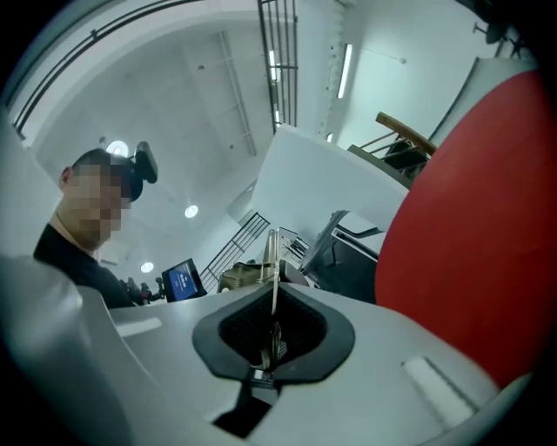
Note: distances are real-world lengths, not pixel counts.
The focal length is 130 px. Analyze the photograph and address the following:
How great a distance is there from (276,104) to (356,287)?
13.188 feet

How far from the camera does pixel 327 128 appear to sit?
335.0 cm

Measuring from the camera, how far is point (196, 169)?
427.0 cm

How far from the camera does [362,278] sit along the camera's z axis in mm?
823

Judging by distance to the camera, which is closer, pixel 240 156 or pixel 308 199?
pixel 308 199

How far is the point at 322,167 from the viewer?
1.287m

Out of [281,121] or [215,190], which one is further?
[215,190]

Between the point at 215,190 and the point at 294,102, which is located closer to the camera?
the point at 294,102

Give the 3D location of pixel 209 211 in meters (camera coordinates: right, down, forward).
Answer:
(-3.246, -0.321, 5.670)

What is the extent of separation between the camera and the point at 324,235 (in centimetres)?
103.7

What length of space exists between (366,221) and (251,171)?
19.489ft

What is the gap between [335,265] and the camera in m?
0.895

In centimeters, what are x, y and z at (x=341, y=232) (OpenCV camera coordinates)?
(50.3, 11.3, 99.4)

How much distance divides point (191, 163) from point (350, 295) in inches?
214.72

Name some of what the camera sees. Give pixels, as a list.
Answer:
- red table (487, 244)

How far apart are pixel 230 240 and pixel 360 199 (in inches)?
201.11

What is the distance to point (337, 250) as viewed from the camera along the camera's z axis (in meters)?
0.930

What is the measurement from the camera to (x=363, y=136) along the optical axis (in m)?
2.805
